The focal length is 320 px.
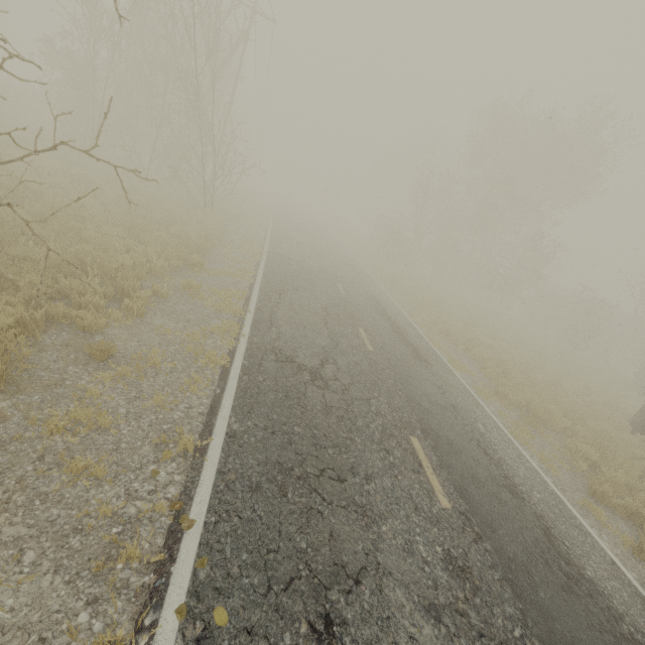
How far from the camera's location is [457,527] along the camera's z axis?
474 cm

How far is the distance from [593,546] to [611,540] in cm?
124

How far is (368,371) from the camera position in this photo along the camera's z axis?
8.20 metres

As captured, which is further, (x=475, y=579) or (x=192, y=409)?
(x=192, y=409)

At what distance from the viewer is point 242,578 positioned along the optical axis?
3168 mm

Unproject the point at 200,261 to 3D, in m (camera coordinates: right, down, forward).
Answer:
(-3.95, -1.97, 10.41)

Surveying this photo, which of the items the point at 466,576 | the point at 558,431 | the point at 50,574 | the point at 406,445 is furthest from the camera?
the point at 558,431

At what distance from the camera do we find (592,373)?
2164 centimetres

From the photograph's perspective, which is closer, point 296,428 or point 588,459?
point 296,428

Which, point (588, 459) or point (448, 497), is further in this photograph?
point (588, 459)

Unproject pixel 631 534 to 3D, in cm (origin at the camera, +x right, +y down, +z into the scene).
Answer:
(667, 458, 696)

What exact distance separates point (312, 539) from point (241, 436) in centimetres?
171

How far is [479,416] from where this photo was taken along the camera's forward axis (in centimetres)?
866

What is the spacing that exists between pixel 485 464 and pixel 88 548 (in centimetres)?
665

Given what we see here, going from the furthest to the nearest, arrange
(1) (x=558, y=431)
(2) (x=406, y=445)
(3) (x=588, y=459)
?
(1) (x=558, y=431), (3) (x=588, y=459), (2) (x=406, y=445)

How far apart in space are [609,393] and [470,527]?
18.3 metres

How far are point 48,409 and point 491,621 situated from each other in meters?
5.87

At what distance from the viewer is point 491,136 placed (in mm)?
28094

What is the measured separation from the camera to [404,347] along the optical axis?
1109 cm

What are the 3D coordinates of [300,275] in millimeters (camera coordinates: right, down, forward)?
(-942, -2038, 14023)

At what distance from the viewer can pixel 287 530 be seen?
12.3 feet

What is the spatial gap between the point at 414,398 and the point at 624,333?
1171 inches

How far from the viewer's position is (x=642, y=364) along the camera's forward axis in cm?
2198
